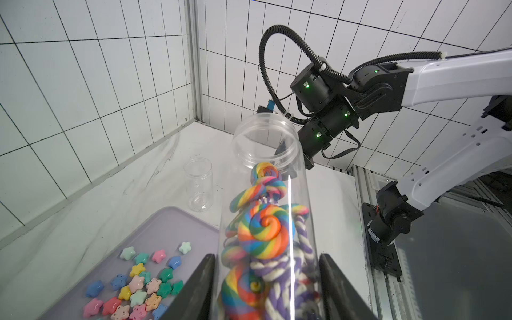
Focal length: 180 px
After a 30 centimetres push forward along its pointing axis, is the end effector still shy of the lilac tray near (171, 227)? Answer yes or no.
no
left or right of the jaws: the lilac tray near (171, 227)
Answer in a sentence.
Relative to my fingers, the lilac tray near (171, 227) is on my left.
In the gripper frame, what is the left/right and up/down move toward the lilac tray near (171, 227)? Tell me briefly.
Move the gripper 21.3 centimetres left and 22.4 centimetres down.
